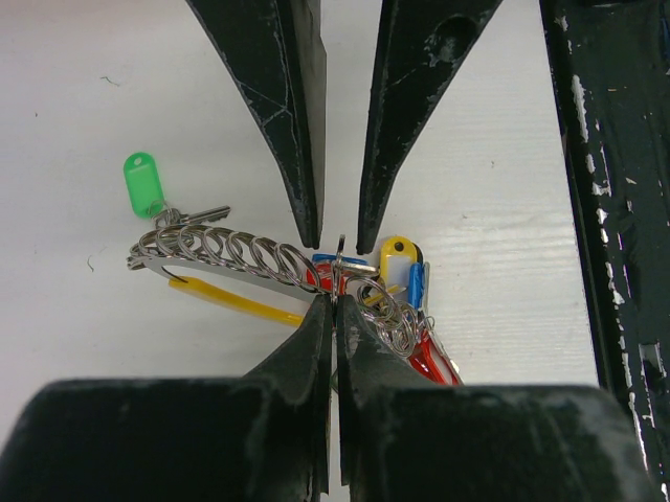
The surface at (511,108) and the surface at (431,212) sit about 8.8 centimeters from each other.
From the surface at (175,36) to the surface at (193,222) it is 14.5 centimeters.
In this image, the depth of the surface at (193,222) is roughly 26.2 centimeters.
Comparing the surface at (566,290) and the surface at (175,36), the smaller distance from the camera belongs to the surface at (566,290).
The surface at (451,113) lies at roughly 26.5 centimeters from the camera.
